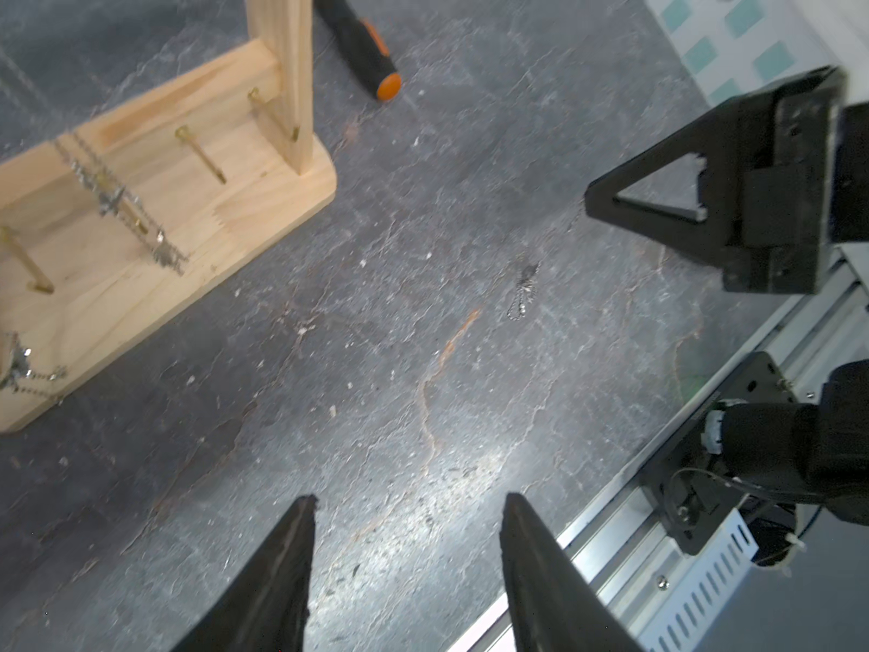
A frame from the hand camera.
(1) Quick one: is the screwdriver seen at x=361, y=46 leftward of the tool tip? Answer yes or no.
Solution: yes
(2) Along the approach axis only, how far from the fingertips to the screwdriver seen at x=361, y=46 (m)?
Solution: 0.282 meters
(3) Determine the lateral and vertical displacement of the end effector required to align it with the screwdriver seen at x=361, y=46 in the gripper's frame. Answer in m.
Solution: left: 0.036 meters and up: 0.135 meters
